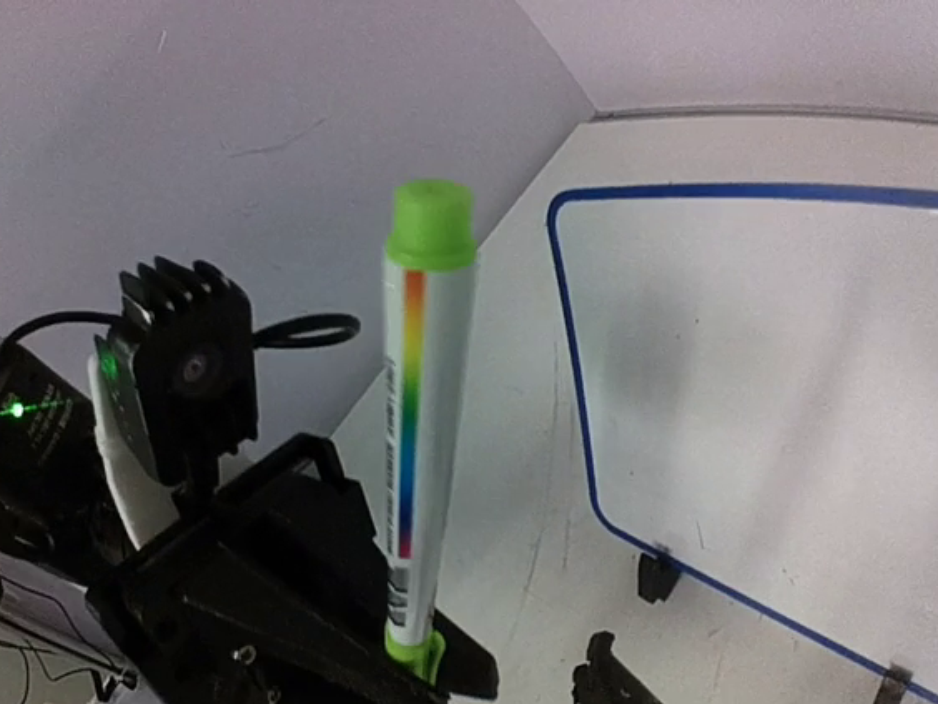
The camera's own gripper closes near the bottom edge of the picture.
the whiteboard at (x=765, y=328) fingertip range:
19 cm
